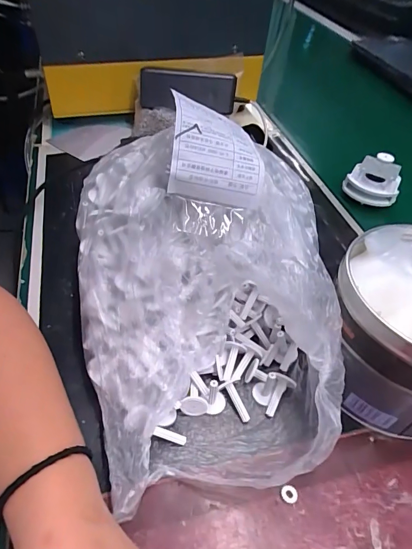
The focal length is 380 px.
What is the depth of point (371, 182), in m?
0.47
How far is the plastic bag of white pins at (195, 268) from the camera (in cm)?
29.4
